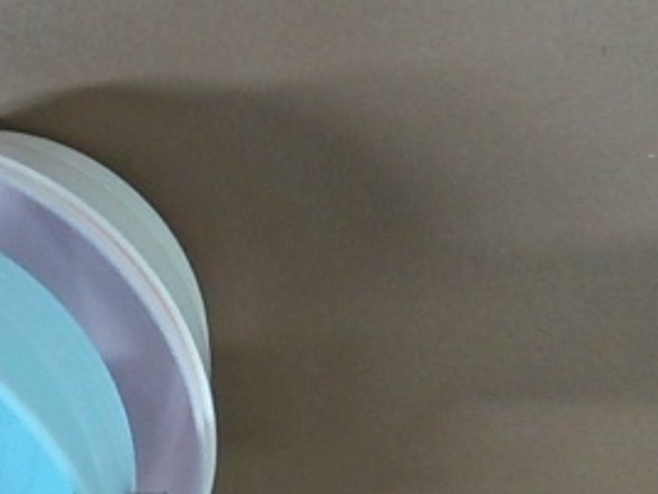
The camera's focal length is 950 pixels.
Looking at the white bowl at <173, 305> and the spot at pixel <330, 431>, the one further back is the spot at pixel <330, 431>.
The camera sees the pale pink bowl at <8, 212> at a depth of 0.191 meters.
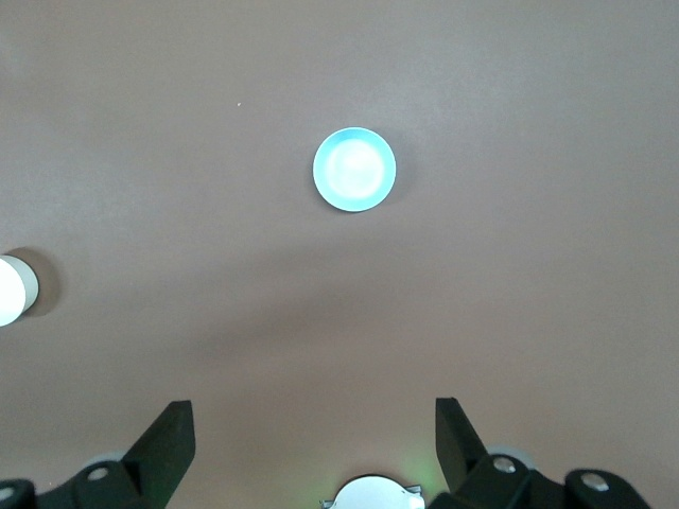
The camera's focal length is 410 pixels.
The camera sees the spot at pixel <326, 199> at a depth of 0.620 meters.
